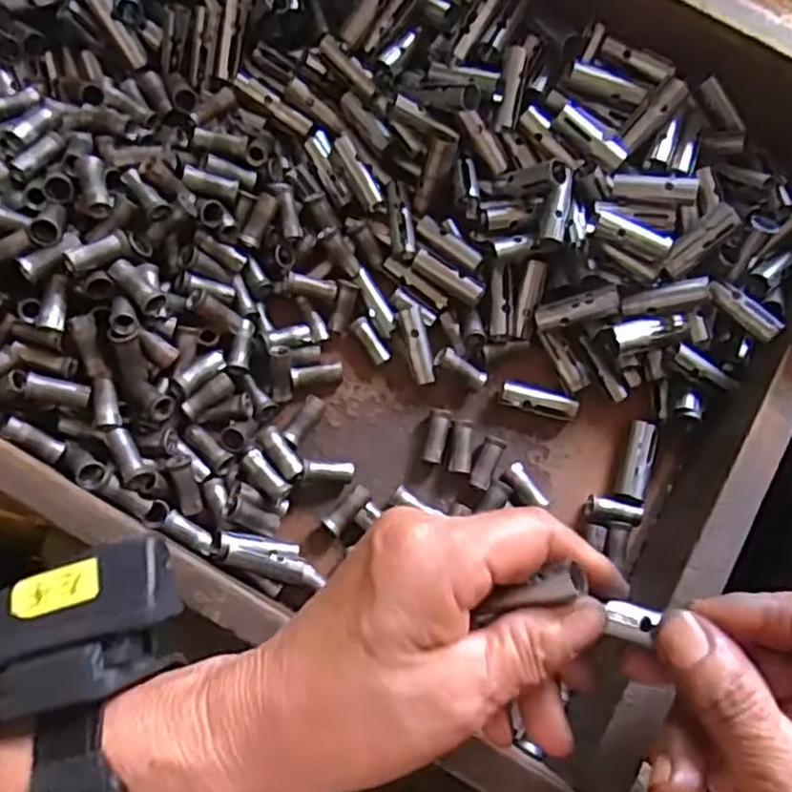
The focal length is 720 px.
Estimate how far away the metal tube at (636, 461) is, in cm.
34.1
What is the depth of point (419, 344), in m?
0.34
